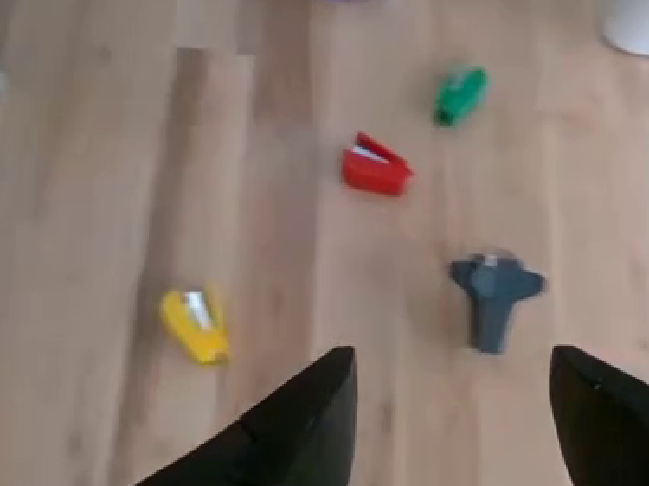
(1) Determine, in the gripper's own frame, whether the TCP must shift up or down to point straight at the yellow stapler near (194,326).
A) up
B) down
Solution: B)
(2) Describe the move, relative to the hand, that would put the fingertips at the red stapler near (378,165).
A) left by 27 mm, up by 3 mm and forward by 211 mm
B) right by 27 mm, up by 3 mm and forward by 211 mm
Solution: A)
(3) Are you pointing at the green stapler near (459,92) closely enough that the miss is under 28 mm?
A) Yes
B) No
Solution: B)
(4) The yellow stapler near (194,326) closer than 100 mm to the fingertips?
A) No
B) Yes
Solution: A)
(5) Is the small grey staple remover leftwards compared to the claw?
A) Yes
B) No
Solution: B)
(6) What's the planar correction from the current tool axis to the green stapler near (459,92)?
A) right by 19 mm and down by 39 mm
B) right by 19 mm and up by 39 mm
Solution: B)
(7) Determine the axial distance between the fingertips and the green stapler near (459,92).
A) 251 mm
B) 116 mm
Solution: A)
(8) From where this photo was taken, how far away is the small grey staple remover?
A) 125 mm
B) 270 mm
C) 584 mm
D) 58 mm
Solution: B)
